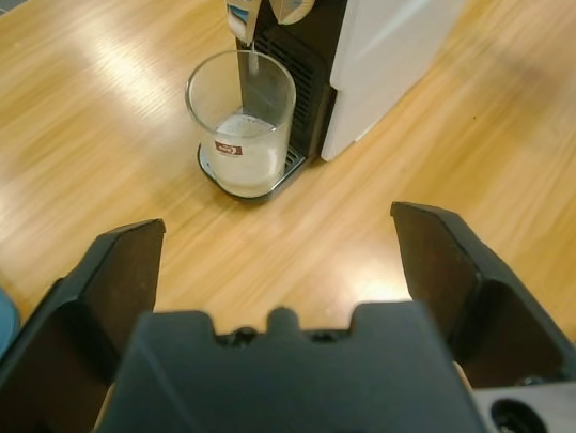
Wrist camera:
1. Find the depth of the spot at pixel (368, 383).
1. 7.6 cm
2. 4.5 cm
2
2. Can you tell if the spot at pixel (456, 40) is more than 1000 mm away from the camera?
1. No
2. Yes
1
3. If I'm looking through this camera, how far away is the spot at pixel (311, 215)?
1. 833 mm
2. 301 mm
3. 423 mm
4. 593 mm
2
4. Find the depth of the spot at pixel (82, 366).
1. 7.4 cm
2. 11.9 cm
1
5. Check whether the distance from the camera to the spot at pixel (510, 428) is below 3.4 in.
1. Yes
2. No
1
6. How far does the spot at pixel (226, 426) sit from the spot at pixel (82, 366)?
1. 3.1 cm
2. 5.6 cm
2
